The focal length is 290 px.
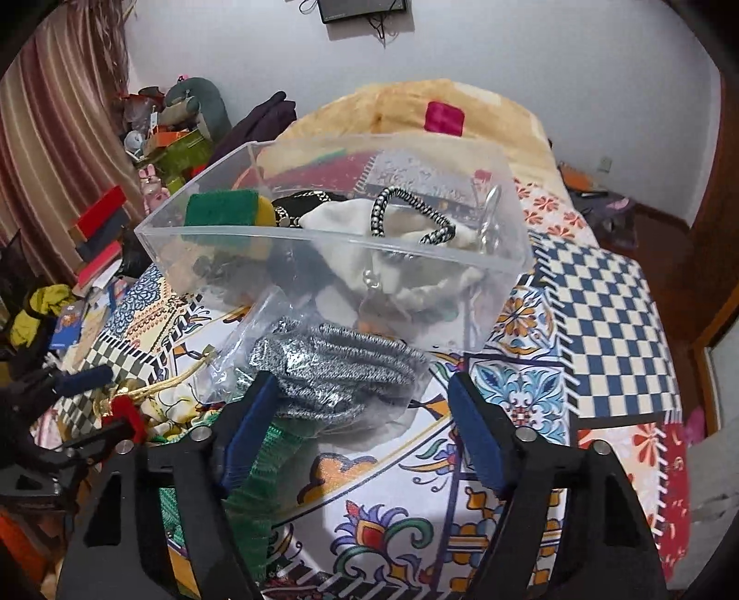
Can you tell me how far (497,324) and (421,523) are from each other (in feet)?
0.411

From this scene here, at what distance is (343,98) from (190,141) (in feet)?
3.870

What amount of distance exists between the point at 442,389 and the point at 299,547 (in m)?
0.112

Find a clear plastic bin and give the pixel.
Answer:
(323, 244)

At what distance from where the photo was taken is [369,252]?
0.119 metres

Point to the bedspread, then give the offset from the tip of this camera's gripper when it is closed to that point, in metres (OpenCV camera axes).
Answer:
[600,314], offset (0.180, -0.030, 0.031)

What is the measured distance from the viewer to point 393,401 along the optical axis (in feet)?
0.438

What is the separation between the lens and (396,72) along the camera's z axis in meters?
1.026

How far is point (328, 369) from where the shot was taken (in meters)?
0.121

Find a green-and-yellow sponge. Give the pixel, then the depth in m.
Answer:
[227, 210], 0.154 m

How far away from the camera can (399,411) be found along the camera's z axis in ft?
0.451

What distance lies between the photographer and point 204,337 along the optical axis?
18.8 centimetres

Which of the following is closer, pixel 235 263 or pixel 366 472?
pixel 366 472

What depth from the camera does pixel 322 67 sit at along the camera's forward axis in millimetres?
1067

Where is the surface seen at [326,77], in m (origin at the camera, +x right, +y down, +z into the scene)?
(-0.179, -1.177, 1.111)

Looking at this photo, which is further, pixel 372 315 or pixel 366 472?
pixel 372 315

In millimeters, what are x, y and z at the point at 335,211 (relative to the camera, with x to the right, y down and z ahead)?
(-16, -59, 173)

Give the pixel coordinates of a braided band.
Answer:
[407, 207]

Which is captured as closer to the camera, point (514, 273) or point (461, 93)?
point (514, 273)

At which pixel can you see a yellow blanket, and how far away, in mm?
(415,110), 511 mm

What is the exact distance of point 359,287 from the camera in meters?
0.140

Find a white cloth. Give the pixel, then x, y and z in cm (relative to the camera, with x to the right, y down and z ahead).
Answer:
(342,219), at (-1.2, -5.3, 17.0)

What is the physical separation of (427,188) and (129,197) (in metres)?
1.869
